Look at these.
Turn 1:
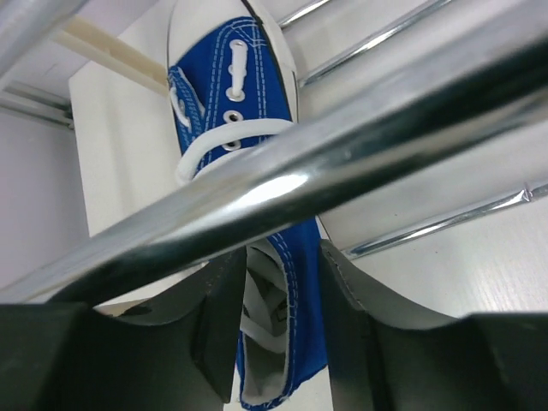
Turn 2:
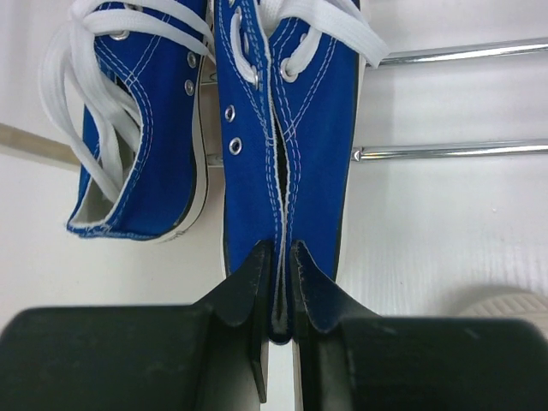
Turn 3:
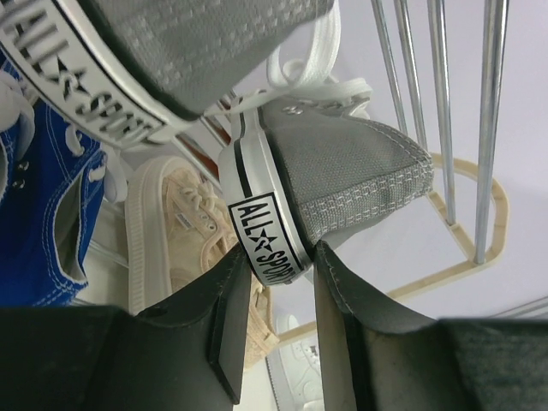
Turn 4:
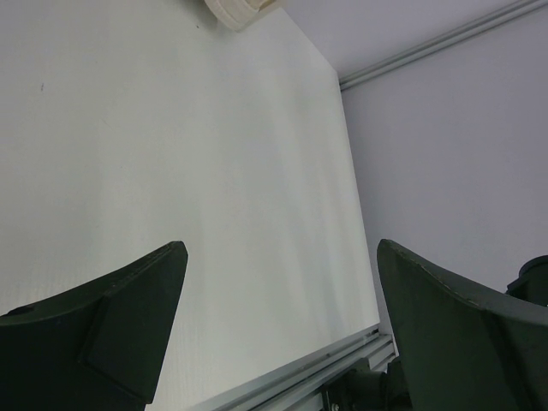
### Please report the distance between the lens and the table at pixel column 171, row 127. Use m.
0.371 metres

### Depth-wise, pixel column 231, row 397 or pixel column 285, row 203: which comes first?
pixel column 231, row 397

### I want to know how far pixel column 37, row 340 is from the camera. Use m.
0.061 metres

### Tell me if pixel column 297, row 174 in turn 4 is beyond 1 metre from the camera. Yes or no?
no

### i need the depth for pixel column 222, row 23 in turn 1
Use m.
0.187 metres

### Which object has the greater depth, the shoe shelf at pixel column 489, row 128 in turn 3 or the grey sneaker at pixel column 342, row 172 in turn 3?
the shoe shelf

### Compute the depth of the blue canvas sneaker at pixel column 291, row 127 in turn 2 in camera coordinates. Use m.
0.145 metres

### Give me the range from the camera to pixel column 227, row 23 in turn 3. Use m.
0.080 metres

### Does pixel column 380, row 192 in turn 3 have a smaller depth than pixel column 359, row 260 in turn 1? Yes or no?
yes

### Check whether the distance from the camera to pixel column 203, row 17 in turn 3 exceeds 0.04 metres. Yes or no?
yes

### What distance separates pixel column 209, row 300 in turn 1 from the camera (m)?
0.084 metres

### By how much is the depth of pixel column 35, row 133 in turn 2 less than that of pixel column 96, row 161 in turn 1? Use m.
0.086 metres

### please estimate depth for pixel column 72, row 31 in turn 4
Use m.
0.295 metres

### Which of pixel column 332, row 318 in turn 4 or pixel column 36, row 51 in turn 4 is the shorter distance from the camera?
pixel column 36, row 51 in turn 4

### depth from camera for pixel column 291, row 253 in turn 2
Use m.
0.129 metres

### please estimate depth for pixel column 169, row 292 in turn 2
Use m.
0.242 metres

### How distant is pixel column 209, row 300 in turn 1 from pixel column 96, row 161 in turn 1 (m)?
0.344 metres

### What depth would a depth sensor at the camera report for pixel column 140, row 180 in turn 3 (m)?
0.379 metres

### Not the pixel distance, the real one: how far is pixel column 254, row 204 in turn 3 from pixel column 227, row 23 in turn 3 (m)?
0.063 metres

